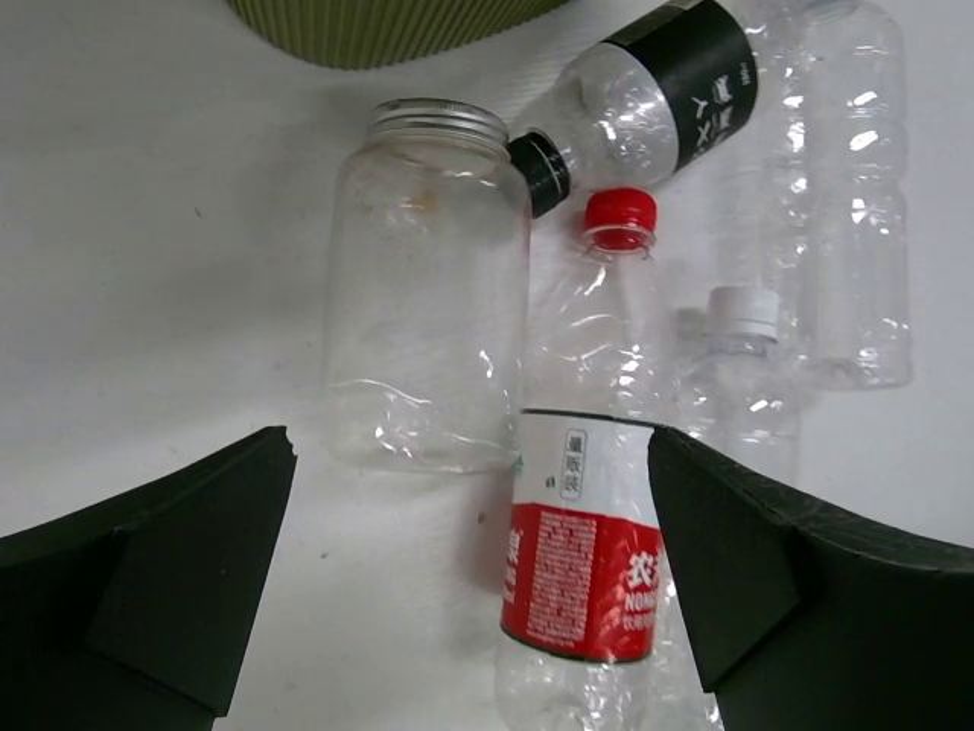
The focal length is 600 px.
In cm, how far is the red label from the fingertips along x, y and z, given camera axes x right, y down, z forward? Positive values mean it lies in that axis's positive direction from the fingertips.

4.0, 5.9, 7.0

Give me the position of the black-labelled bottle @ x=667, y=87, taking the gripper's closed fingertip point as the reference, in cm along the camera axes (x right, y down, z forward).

7.2, -12.4, 7.3

